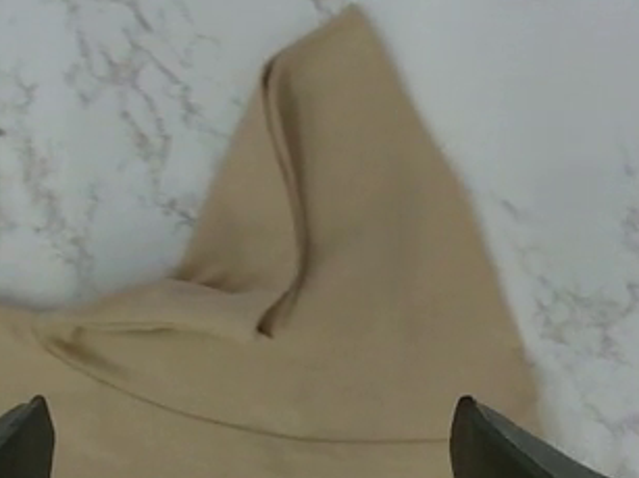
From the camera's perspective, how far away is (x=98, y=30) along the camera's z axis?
0.364 meters

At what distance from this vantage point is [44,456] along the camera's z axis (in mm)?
137

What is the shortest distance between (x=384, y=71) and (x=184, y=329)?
0.452ft

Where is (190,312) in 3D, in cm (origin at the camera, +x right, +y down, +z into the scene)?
(-5.2, 3.0, 32.7)

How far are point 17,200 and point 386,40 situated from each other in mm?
174

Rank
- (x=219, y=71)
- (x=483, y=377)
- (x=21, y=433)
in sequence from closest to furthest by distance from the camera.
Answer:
1. (x=21, y=433)
2. (x=483, y=377)
3. (x=219, y=71)

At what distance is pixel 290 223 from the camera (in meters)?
0.345

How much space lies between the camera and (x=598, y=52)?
1.149ft

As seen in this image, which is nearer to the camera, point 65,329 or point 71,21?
point 65,329

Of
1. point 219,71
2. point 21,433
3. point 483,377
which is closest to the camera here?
point 21,433

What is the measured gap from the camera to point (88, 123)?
0.358 metres

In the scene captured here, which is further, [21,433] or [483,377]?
[483,377]

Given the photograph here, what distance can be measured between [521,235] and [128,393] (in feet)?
0.579

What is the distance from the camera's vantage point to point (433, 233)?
34.2cm

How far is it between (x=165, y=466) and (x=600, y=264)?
0.197m

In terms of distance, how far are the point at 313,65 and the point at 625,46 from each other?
128 millimetres

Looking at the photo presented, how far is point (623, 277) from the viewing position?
0.336 metres

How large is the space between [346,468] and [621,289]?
5.20 inches

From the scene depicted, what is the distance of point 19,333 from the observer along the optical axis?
1.128 ft

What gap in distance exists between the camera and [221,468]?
0.331 meters

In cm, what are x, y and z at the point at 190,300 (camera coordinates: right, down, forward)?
(-5.3, 2.5, 33.1)

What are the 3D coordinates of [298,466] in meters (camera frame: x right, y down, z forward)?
(-0.009, 0.094, 0.330)
